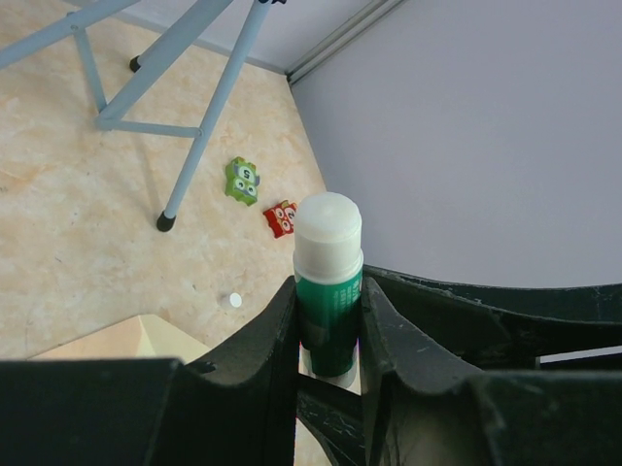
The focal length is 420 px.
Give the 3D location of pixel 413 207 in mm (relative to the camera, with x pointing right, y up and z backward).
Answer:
(202, 50, -817)

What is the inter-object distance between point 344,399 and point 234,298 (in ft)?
1.46

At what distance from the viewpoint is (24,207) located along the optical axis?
42.8 centimetres

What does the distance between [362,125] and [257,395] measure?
33.68 inches

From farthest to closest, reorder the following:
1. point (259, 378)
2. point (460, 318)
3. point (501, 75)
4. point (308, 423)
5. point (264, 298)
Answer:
point (501, 75), point (264, 298), point (460, 318), point (308, 423), point (259, 378)

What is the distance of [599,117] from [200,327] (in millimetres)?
662

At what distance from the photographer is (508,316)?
156mm

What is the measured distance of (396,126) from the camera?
32.58 inches

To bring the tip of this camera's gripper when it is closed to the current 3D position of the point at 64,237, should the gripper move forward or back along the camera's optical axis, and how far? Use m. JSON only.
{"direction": "forward", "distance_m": 0.297}

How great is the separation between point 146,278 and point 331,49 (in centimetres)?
63.2

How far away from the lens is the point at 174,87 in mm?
644

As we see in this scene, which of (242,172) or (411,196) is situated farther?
(411,196)

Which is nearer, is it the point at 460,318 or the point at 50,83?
the point at 460,318

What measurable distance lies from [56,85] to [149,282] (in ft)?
0.84

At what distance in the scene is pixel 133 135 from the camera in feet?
1.83

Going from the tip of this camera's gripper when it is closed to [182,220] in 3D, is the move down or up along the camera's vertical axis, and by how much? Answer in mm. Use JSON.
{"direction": "up", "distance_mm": 35}

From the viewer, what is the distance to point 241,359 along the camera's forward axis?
82mm

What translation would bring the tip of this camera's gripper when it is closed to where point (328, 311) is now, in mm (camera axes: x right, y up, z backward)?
(-2, -3, 31)

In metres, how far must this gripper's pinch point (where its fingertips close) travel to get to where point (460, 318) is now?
0.06

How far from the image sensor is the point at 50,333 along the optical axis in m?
0.40

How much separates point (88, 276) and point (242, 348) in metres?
0.42

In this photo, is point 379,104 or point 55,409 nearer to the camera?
point 55,409

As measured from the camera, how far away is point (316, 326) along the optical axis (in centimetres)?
12.2

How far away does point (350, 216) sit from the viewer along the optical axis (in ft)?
0.35

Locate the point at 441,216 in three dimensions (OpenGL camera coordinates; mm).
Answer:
(248, 30, -785)

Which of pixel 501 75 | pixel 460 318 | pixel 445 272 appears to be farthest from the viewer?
pixel 445 272

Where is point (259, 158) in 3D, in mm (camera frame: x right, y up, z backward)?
(-88, 129, -736)
